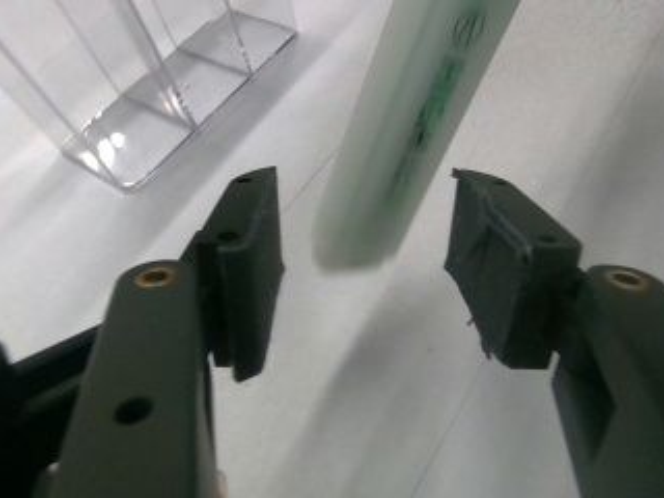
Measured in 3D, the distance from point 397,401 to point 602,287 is 78 millimeters.
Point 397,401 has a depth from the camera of 136 millimeters.
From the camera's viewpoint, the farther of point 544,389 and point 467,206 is point 544,389.
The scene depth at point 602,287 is 74 millimeters.
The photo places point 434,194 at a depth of 174 millimeters.
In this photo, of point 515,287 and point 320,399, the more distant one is point 320,399.
